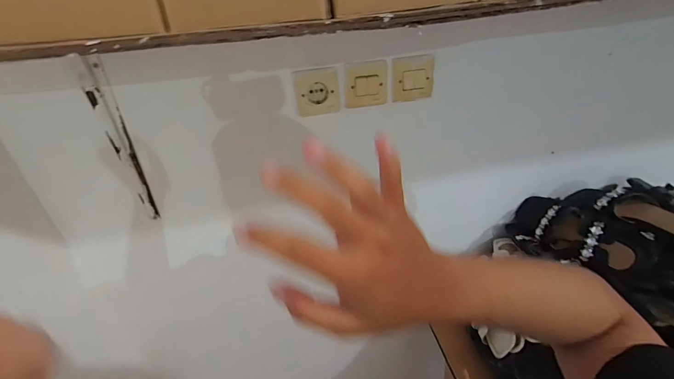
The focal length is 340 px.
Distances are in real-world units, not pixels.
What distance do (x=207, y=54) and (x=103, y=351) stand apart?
25.23 inches

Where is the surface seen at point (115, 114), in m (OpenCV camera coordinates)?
(-0.371, -0.125, 0.564)

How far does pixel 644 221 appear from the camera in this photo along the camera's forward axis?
0.67 metres

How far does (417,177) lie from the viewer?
1.03m

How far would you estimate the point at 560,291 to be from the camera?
0.899 ft

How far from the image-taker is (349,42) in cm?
56.8

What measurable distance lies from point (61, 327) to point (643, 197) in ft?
3.87

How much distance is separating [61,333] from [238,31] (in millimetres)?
700

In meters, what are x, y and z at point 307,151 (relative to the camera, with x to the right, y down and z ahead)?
(-0.055, -0.072, 0.631)

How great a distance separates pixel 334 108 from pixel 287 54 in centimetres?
12.2

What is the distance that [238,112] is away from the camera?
0.59 metres

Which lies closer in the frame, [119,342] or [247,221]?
[247,221]

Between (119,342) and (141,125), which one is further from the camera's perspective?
(119,342)

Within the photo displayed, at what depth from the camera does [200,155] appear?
61.9 cm

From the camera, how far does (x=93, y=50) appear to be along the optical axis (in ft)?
0.77

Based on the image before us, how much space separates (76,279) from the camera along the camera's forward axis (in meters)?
0.67

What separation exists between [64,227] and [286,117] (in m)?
0.48

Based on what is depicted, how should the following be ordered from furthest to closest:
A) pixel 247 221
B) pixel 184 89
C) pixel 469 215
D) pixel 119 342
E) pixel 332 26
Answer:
pixel 469 215
pixel 119 342
pixel 184 89
pixel 332 26
pixel 247 221

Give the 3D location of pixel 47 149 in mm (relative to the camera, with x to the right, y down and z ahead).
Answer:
(-524, -72, 610)

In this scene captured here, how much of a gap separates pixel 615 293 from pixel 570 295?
0.08m

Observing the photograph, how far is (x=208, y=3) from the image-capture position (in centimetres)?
28.1

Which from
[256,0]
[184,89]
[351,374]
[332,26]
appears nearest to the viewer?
[332,26]

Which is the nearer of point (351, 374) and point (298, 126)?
point (298, 126)
